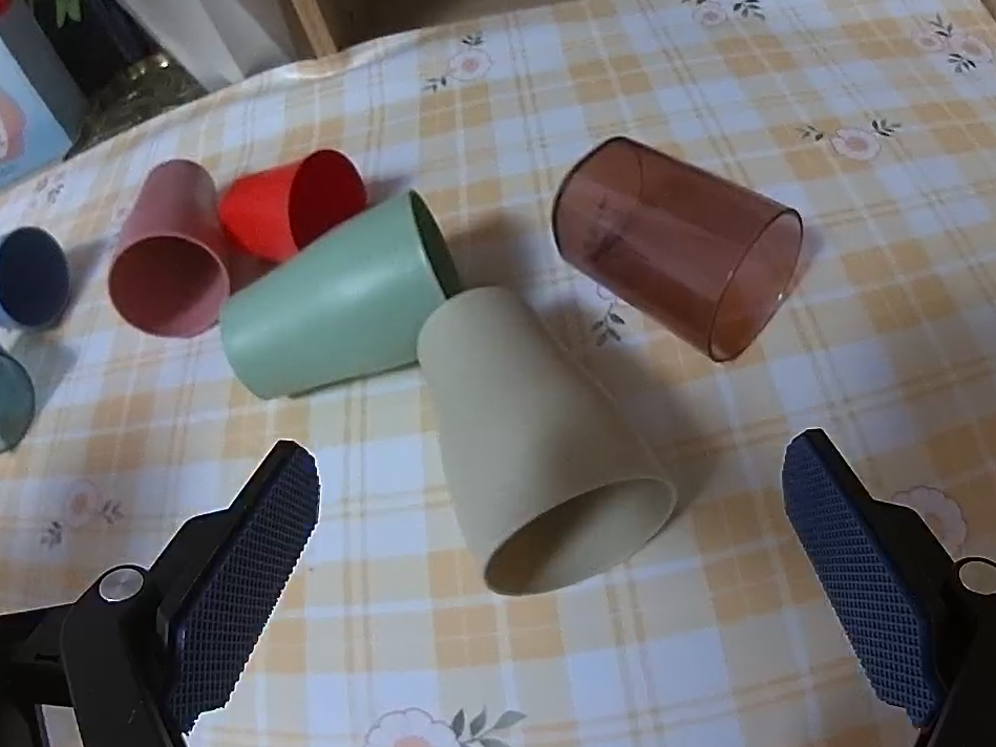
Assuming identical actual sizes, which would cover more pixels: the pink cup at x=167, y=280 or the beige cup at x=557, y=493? The beige cup
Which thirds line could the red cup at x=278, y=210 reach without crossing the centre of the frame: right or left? Left
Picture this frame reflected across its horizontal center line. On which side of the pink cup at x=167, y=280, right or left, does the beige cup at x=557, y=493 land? Right
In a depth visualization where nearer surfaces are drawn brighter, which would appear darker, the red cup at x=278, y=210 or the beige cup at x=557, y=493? The red cup
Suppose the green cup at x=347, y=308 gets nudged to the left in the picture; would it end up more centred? No
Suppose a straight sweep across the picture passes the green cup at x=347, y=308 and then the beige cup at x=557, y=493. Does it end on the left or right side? Right
